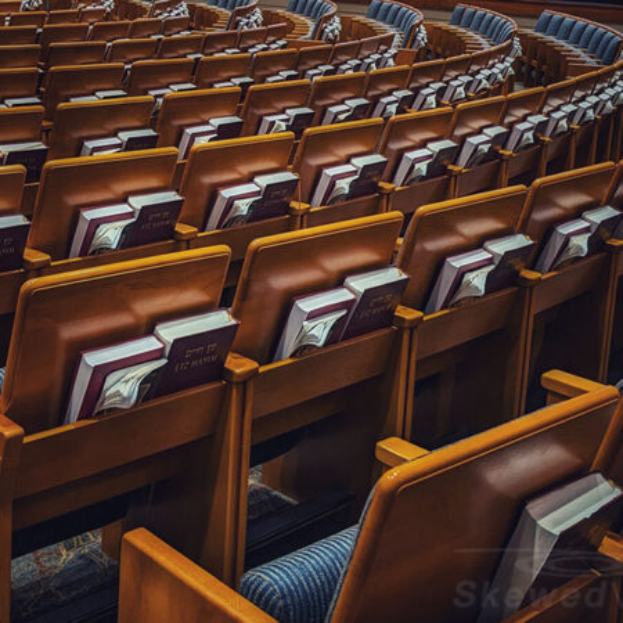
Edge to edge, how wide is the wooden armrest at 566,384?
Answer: 0.2 ft
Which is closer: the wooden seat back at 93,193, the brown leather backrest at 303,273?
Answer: the brown leather backrest
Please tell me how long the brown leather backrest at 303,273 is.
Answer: 1.8 ft
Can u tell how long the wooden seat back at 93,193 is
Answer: 1.6 ft
